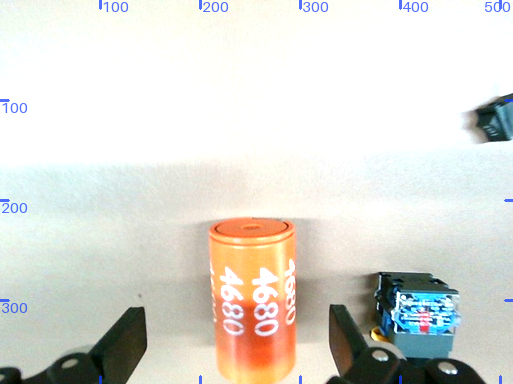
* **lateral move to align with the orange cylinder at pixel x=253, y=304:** 0.7 centimeters right.
